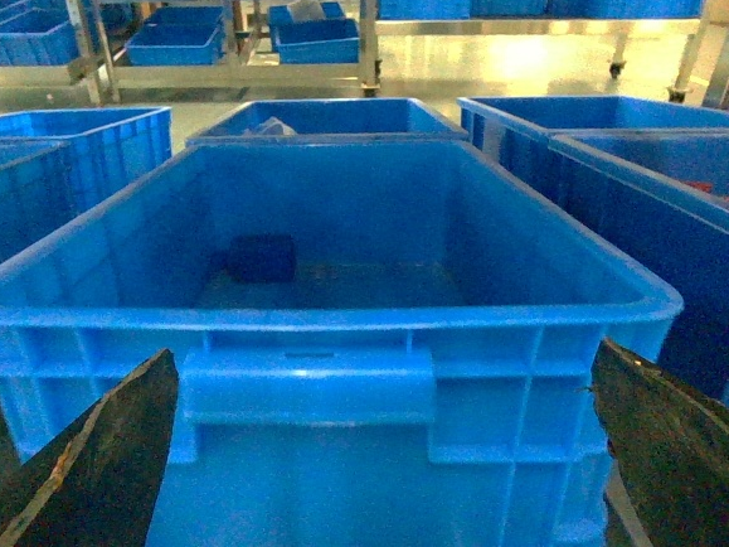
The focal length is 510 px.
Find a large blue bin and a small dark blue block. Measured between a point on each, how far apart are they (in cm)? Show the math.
Large blue bin: pixel (394, 396), depth ≈ 20.1 cm
Small dark blue block: pixel (259, 257), depth ≈ 58.7 cm
Difference across the image ≈ 12.4 cm
Depth difference = 58.7 − 20.1 = 38.6 cm
Distance = √(difference across the image² + depth difference²) = √(12.4² + 38.6²) = 40.5 cm
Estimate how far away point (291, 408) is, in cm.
20.5
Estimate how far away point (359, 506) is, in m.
0.248
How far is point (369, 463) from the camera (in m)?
0.235
